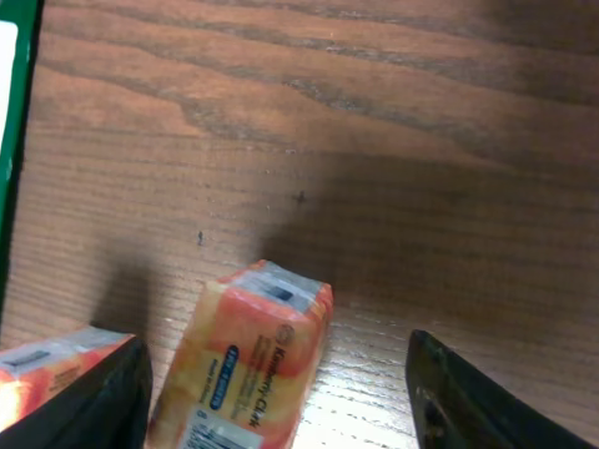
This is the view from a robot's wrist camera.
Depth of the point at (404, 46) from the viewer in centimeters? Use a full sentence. Relative to the camera, the point at (404, 46) sits at a depth of 12.8 centimeters.
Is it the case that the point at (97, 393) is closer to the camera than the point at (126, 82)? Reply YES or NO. YES
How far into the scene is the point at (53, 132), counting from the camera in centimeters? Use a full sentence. The z-distance from the camera to the point at (53, 132) is 15.6 centimeters.
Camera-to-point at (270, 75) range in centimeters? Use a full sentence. Seen from the camera, the point at (270, 75) lies at a depth of 13.7 centimeters.
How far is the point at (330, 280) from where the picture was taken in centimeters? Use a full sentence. The point at (330, 280) appears at a camera distance of 13.1 centimeters.
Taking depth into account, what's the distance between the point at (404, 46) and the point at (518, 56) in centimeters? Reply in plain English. Straight-line distance, the point at (404, 46) to the point at (518, 56): 3.2 centimeters.
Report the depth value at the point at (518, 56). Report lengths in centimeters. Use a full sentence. The distance from the camera to the point at (518, 56) is 12.1 centimeters.
